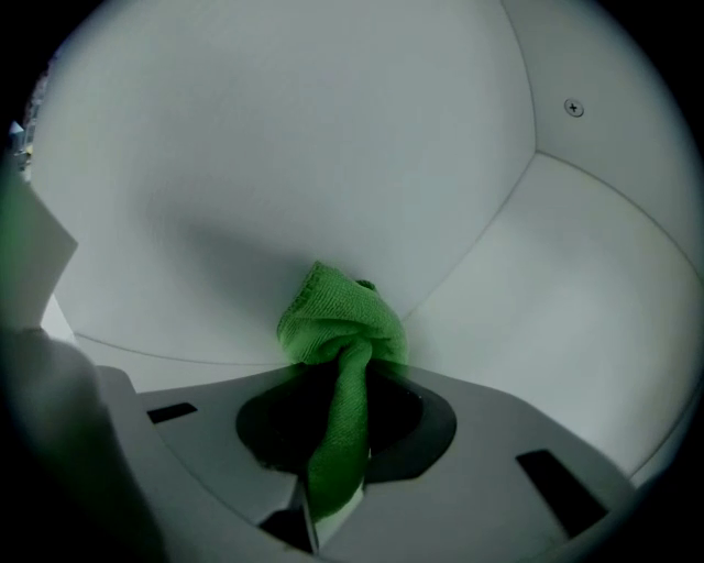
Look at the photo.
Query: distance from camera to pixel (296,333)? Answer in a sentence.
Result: It's about 3.9 in away.
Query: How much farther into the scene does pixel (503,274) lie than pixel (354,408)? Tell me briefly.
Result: 0.9 in, approximately.
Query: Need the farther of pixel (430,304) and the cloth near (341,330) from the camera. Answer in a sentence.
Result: Pixel (430,304) is further.
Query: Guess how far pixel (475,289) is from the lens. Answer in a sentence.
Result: Its depth is about 4.5 in.
